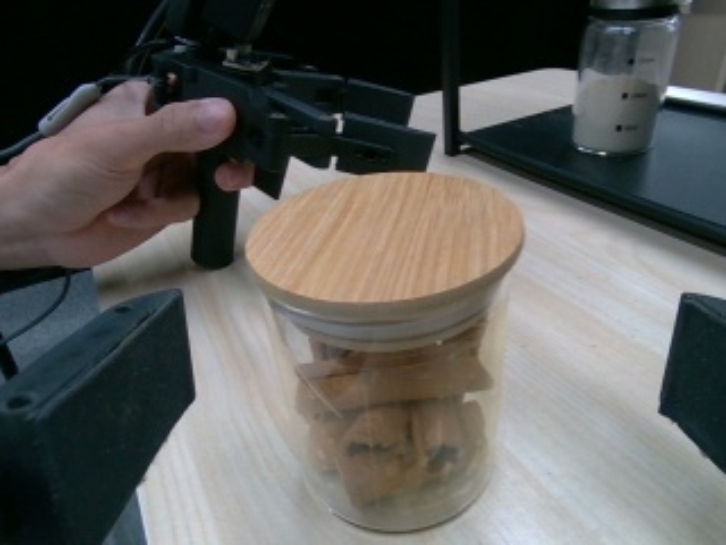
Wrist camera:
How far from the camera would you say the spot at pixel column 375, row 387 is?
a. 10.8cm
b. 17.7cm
a. 10.8cm
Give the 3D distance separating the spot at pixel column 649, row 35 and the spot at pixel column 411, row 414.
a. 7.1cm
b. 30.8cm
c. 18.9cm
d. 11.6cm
b. 30.8cm
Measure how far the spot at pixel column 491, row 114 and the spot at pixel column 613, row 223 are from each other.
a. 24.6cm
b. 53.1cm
a. 24.6cm
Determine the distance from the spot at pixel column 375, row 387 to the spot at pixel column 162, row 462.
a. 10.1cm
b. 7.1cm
a. 10.1cm
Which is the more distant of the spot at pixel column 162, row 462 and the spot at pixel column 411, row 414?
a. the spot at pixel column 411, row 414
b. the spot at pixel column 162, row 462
b. the spot at pixel column 162, row 462
